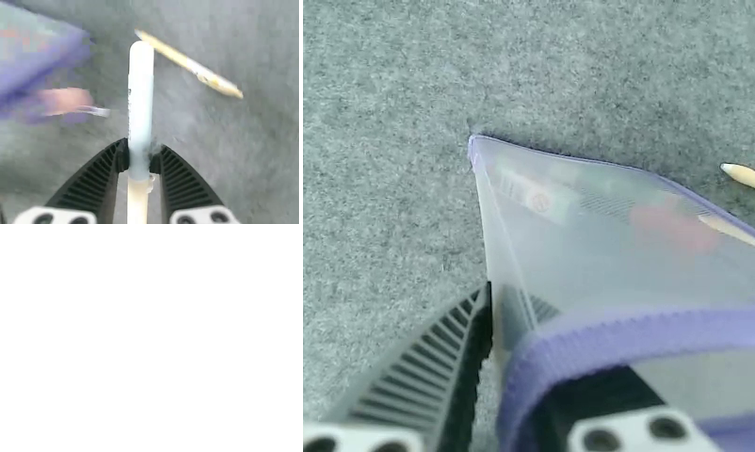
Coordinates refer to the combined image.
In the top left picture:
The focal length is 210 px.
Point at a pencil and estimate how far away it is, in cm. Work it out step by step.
Pixel: (191, 65)
Opposite edges: (135, 34), (243, 97)
Span in the image = sqrt((243 - 135)^2 + (97 - 34)^2) = 125 px
Physical span ≈ 15.6 cm
Distance = focal length * physical span / span in the image = 210 * 15.6 / 125 = 26.2 cm
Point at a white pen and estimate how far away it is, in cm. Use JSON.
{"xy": [140, 93], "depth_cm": 12.0}
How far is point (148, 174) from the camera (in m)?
0.132
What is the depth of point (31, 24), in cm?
25.6
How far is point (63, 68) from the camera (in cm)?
26.0
